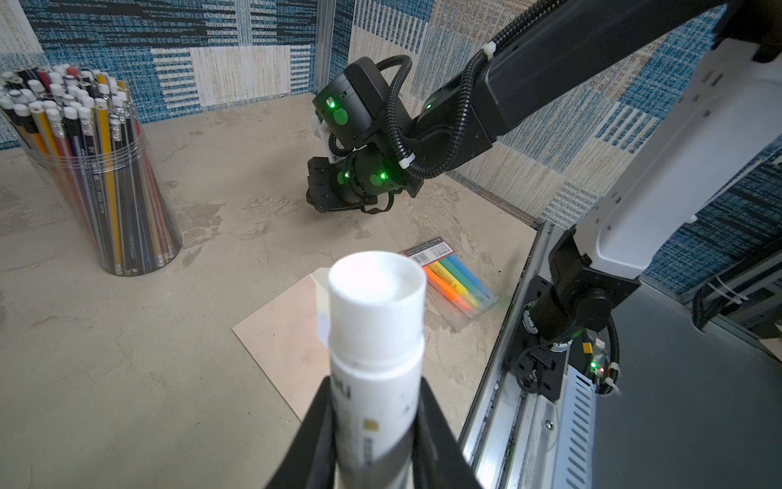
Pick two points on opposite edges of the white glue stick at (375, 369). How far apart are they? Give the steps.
Real size ≈ 2.2 cm
Edge pixels: (330, 368), (421, 371)
Size in pixels = √((421 - 330)² + (371 - 368)²) = 91 px
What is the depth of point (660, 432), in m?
0.346
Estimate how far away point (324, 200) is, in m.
0.354
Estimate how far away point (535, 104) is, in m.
0.224
